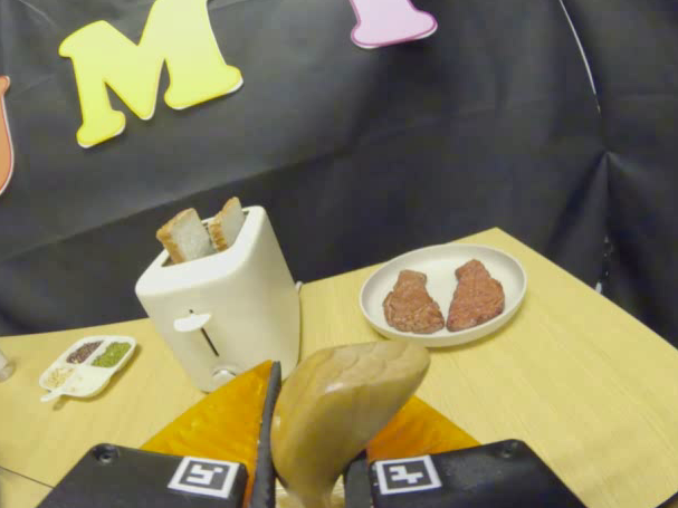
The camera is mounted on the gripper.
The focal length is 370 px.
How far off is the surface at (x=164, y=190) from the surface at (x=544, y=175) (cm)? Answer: Roughly 75.7 centimeters
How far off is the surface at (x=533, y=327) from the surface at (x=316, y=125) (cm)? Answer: Roughly 49.5 centimeters
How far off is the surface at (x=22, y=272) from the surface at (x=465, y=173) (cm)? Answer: Roughly 100.5 centimeters
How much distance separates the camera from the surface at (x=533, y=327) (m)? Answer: Roughly 0.324 meters
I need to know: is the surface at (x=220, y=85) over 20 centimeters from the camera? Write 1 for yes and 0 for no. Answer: 1
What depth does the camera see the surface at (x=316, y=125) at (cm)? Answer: Roughly 59.4 centimeters
